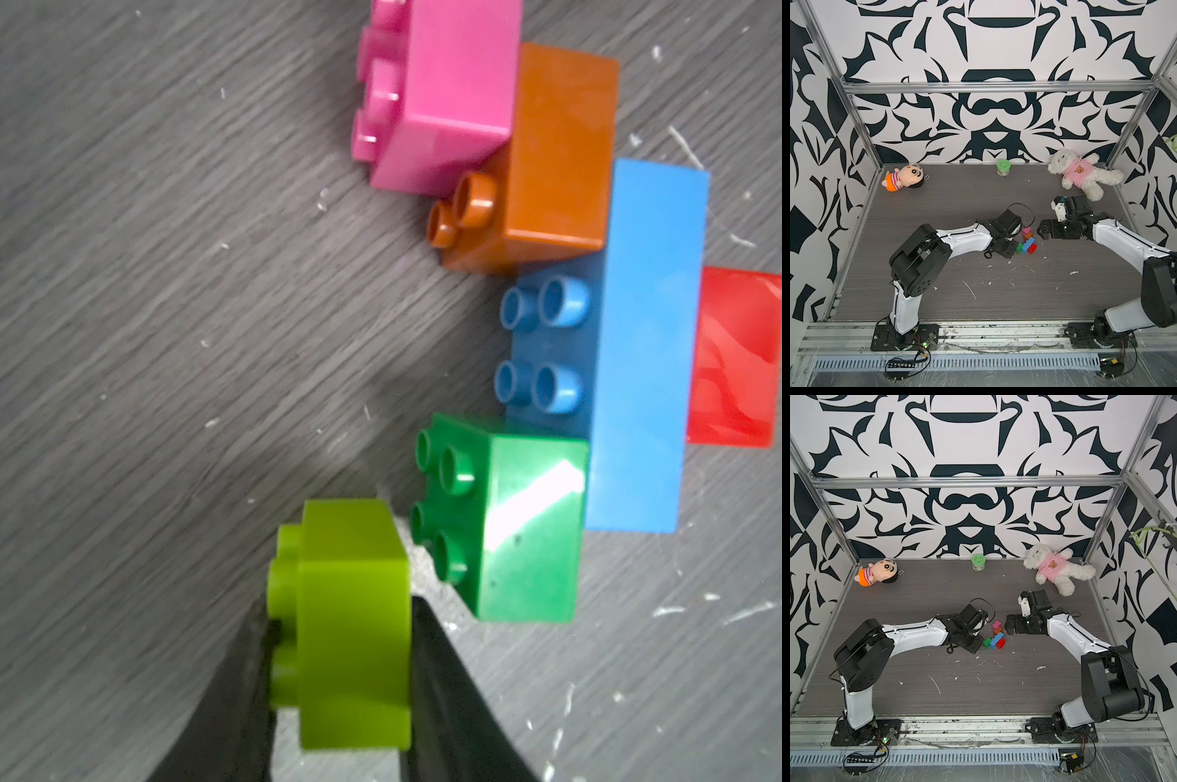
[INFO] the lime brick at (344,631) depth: 7 centimetres
